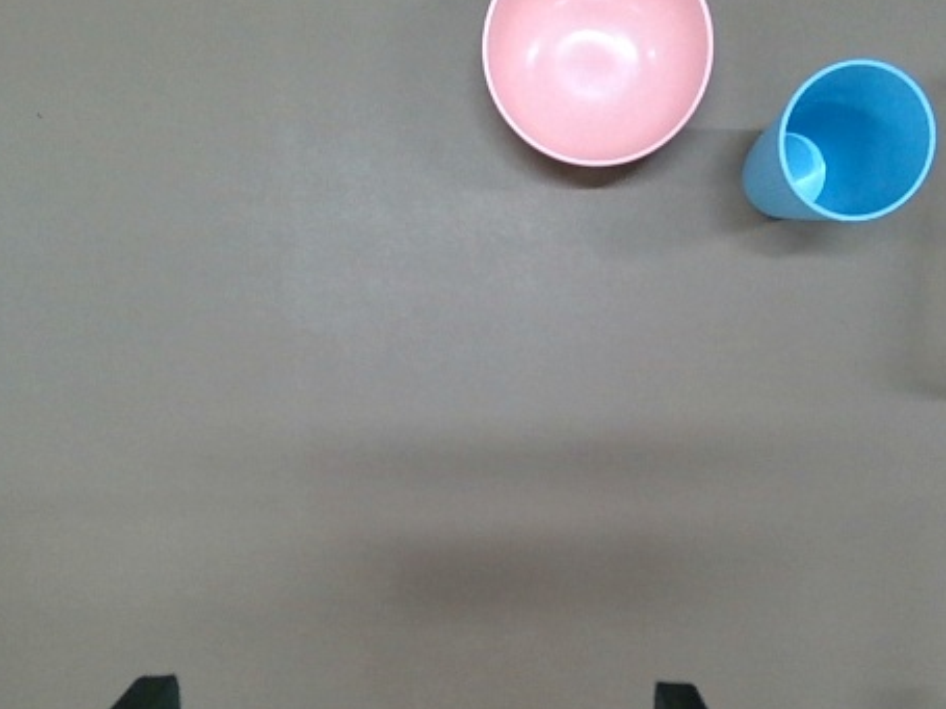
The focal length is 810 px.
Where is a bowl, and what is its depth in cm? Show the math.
Pixel: (599, 23)
Endpoints: (483, 46), (712, 46)
Apparent span = 712 - 483 = 229 px
Physical span ≈ 13.4 cm
Depth = focal length · physical span / apparent span = 810 · 13.4 / 229 = 47.4 cm
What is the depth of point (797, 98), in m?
0.418
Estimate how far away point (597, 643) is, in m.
0.560
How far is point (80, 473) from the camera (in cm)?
55.0
